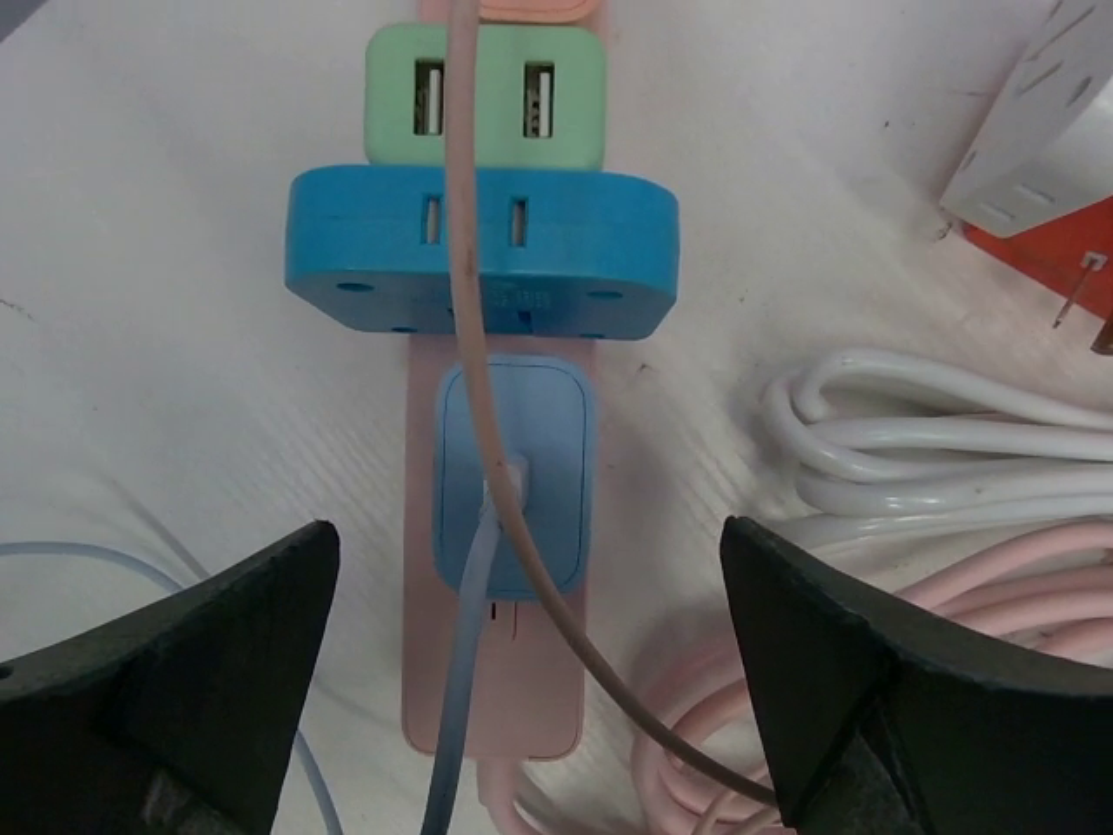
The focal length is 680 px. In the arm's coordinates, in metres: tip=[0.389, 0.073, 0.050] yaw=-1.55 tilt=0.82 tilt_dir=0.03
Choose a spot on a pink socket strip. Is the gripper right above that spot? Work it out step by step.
Pink socket strip: at (498, 694)
Going straight down, the gripper lands at: (530, 535)
Offset right in the image ≈ -0.008 m
Offset up in the image ≈ -0.041 m
Image right, in the arm's axes = (cos(yaw), sin(yaw)) = (cos(-1.55), sin(-1.55)) = (0.021, -1.000)
Image up, in the arm's axes = (-sin(yaw), cos(yaw)) = (1.000, 0.021)
Move = offset right × image right + offset up × image up = -0.008 × (0.021, -1.000) + (-0.041) × (1.000, 0.021) = (-0.041, 0.007) m
Target = tip + move = (0.389, 0.073) + (-0.041, 0.007) = (0.348, 0.080) m
Length of the move = √((-0.041)² + 0.007²) = 0.042 m
Lined up (within 0.02 m)? 0.042 ≥ 0.02, so no
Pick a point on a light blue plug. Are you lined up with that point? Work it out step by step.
Light blue plug: at (539, 442)
Going straight down, the gripper lands at: (530, 535)
Offset right in the image ≈ 0.003 m
Offset up in the image ≈ 0.021 m
Image right, in the arm's axes = (cos(yaw), sin(yaw)) = (cos(-1.55), sin(-1.55)) = (0.021, -1.000)
Image up, in the arm's axes = (-sin(yaw), cos(yaw)) = (1.000, 0.021)
Move = offset right × image right + offset up × image up = 0.003 × (0.021, -1.000) + 0.021 × (1.000, 0.021) = (0.021, -0.003) m
Target = tip + move = (0.389, 0.073) + (0.021, -0.003) = (0.410, 0.070) m
Length of the move = √(0.021² + (-0.003)²) = 0.021 m
Lined up (within 0.02 m)? 0.021 ≥ 0.02, so no
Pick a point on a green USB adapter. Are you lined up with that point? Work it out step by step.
Green USB adapter: at (482, 96)
Going straight down, the gripper lands at: (530, 535)
Offset right in the image ≈ -0.006 m
Offset up in the image ≈ 0.077 m
Image right, in the arm's axes = (cos(yaw), sin(yaw)) = (cos(-1.55), sin(-1.55)) = (0.021, -1.000)
Image up, in the arm's axes = (-sin(yaw), cos(yaw)) = (1.000, 0.021)
Move = offset right × image right + offset up × image up = -0.006 × (0.021, -1.000) + 0.077 × (1.000, 0.021) = (0.077, 0.008) m
Target = tip + move = (0.389, 0.073) + (0.077, 0.008) = (0.466, 0.081) m
Length of the move = √(0.077² + 0.008²) = 0.077 m
Lined up (within 0.02 m)? 0.077 ≥ 0.02, so no
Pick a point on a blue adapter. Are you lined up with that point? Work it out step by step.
Blue adapter: at (489, 249)
Going straight down, the gripper lands at: (530, 535)
Offset right in the image ≈ -0.004 m
Offset up in the image ≈ 0.051 m
Image right, in the arm's axes = (cos(yaw), sin(yaw)) = (cos(-1.55), sin(-1.55)) = (0.021, -1.000)
Image up, in the arm's axes = (-sin(yaw), cos(yaw)) = (1.000, 0.021)
Move = offset right × image right + offset up × image up = -0.004 × (0.021, -1.000) + 0.051 × (1.000, 0.021) = (0.051, 0.005) m
Target = tip + move = (0.389, 0.073) + (0.051, 0.005) = (0.440, 0.078) m
Length of the move = √(0.051² + 0.005²) = 0.051 m
Lined up (within 0.02 m)? 0.051 ≥ 0.02, so no
